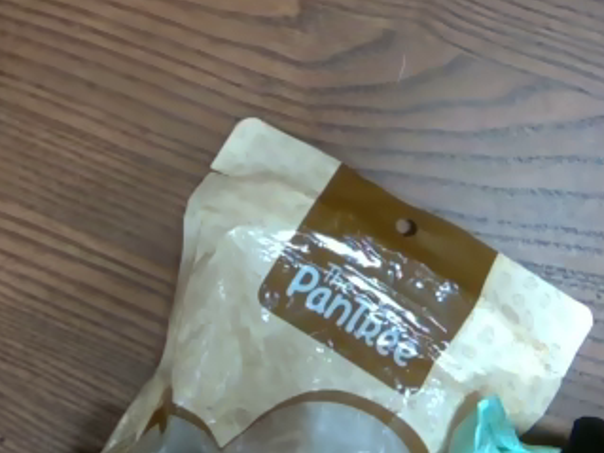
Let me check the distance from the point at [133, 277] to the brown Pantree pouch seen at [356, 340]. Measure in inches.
3.8 inches.
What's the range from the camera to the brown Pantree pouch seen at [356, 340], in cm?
22.6 centimeters.
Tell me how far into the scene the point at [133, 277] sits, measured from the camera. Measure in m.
0.252 meters.
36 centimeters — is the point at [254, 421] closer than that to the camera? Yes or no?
Yes.
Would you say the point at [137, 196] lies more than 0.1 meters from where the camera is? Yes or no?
Yes.
